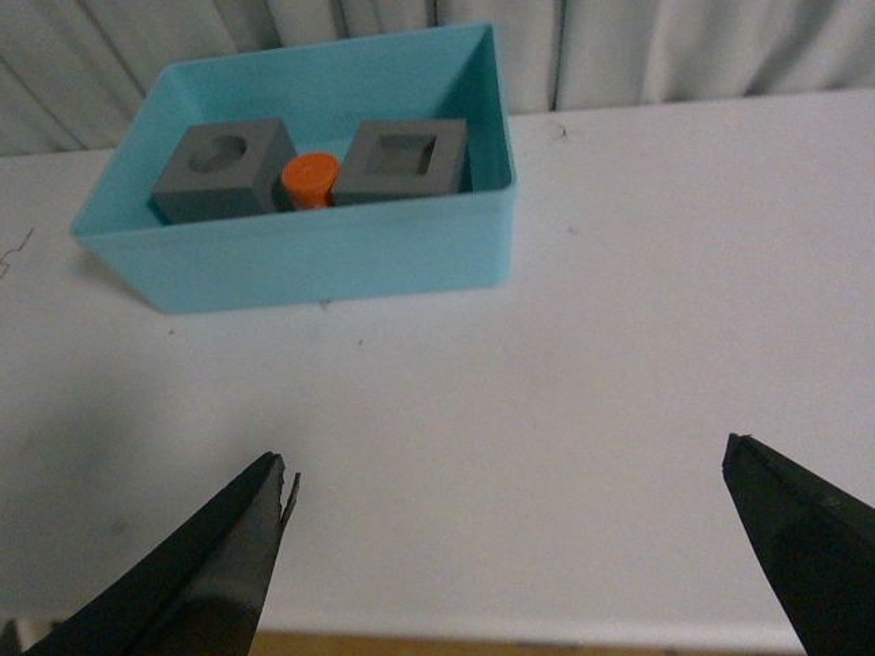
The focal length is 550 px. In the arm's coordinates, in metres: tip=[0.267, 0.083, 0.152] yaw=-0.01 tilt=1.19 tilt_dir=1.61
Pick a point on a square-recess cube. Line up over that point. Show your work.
Square-recess cube: pixel (397, 160)
Spot straight below the gripper: (509, 655)
Offset right in the image ≈ -0.062 m
Offset up in the image ≈ 0.326 m
Image right, in the arm's axes = (cos(yaw), sin(yaw)) = (cos(-0.01), sin(-0.01)) = (1.000, -0.010)
Image up, in the arm's axes = (-sin(yaw), cos(yaw)) = (0.010, 1.000)
Move = offset right × image right + offset up × image up = -0.062 × (1.000, -0.010) + 0.326 × (0.010, 1.000) = (-0.059, 0.327) m
Goal = tip + move = (0.267, 0.083) + (-0.059, 0.327) = (0.208, 0.410) m
Length of the move = √((-0.059)² + 0.327²) = 0.332 m
Lined up before moving (within 0.02 m)? 0.332 ≥ 0.02, so no
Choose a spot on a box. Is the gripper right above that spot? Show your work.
Box: pixel (326, 267)
Spot straight below the gripper: (509, 655)
Offset right in the image ≈ -0.117 m
Offset up in the image ≈ 0.247 m
Image right, in the arm's axes = (cos(yaw), sin(yaw)) = (cos(-0.01), sin(-0.01)) = (1.000, -0.010)
Image up, in the arm's axes = (-sin(yaw), cos(yaw)) = (0.010, 1.000)
Move = offset right × image right + offset up × image up = -0.117 × (1.000, -0.010) + 0.247 × (0.010, 1.000) = (-0.115, 0.248) m
Goal = tip + move = (0.267, 0.083) + (-0.115, 0.248) = (0.152, 0.331) m
Length of the move = √((-0.115)² + 0.248²) = 0.273 m
Lined up (within 0.02 m)? 0.273 ≥ 0.02, so no
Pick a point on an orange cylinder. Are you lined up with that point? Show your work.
Orange cylinder: pixel (308, 176)
Spot straight below the gripper: (509, 655)
Offset right in the image ≈ -0.128 m
Offset up in the image ≈ 0.304 m
Image right, in the arm's axes = (cos(yaw), sin(yaw)) = (cos(-0.01), sin(-0.01)) = (1.000, -0.010)
Image up, in the arm's axes = (-sin(yaw), cos(yaw)) = (0.010, 1.000)
Move = offset right × image right + offset up × image up = -0.128 × (1.000, -0.010) + 0.304 × (0.010, 1.000) = (-0.125, 0.305) m
Goal = tip + move = (0.267, 0.083) + (-0.125, 0.305) = (0.142, 0.388) m
Length of the move = √((-0.125)² + 0.305²) = 0.330 m
Lined up (within 0.02 m)? 0.330 ≥ 0.02, so no
